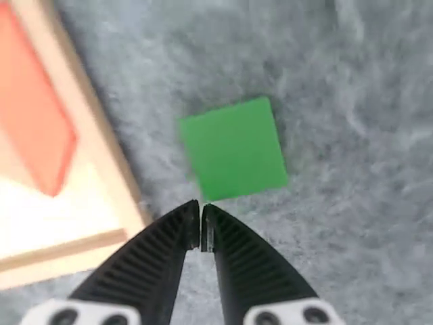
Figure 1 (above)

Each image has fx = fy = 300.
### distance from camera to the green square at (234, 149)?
4.6 inches.

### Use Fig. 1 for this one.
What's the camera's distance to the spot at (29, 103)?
4.6 inches.

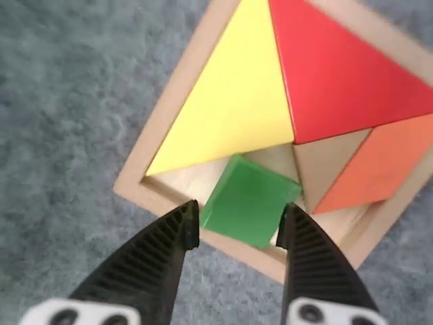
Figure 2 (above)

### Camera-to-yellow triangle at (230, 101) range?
5.3 inches.

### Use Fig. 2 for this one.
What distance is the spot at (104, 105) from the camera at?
5.6 inches.

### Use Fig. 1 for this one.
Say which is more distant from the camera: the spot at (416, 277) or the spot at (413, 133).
The spot at (416, 277).

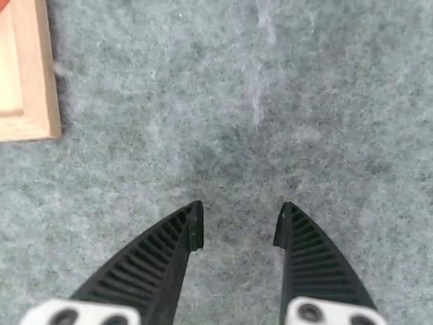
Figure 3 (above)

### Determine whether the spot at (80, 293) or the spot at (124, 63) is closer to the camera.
The spot at (80, 293).

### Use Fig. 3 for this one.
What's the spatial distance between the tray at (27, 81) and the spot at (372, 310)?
5.6 inches.

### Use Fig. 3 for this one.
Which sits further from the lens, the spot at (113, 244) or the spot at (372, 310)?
The spot at (113, 244).

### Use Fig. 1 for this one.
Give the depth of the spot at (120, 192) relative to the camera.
5.1 inches.

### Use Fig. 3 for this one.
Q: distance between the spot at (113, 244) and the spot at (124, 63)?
3.1 inches.

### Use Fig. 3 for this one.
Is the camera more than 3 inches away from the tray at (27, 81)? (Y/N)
Y.

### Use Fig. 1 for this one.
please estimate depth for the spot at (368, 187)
5.1 inches.

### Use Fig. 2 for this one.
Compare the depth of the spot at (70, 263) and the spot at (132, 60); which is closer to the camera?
The spot at (132, 60).

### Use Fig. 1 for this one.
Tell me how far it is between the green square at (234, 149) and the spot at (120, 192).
2.1 inches.

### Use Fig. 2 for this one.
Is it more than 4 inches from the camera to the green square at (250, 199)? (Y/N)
Y.

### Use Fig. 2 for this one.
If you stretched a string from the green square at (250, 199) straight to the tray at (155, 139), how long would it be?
2.1 inches.

